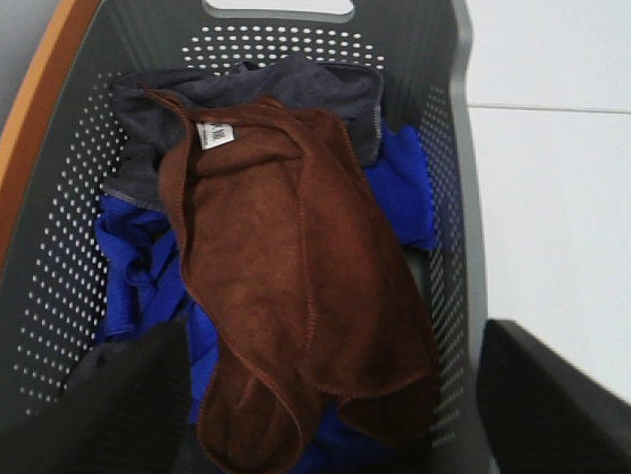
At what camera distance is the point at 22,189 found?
0.33m

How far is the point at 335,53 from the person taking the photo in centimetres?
46.3

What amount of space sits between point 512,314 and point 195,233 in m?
0.27

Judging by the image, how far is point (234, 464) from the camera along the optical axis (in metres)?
0.34

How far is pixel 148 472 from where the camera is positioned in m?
0.10

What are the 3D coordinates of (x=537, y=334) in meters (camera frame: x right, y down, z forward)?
(0.182, 0.080, 0.461)

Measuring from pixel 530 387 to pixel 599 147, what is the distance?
515mm

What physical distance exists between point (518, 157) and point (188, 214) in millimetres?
320

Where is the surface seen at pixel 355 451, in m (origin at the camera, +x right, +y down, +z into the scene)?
(0.026, 0.139, 0.371)

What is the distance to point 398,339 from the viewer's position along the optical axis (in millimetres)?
351

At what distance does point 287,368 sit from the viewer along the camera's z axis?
1.080 feet

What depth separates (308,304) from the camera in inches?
13.45

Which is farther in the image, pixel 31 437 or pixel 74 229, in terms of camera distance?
pixel 74 229

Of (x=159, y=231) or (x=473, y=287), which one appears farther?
(x=159, y=231)

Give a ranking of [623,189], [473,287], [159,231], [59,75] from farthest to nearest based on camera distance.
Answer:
[623,189] → [159,231] → [59,75] → [473,287]

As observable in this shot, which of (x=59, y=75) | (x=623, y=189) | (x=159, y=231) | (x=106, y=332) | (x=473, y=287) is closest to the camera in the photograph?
(x=473, y=287)

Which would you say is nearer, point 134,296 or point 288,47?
point 134,296

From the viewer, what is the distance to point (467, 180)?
0.34 meters

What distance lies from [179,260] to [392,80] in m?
0.23

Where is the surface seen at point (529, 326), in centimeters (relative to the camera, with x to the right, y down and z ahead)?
(17.7, 7.4, 46.4)

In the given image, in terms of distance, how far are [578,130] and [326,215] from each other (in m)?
0.32

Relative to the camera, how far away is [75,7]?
14.23 inches

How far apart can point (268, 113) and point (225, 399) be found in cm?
19.4
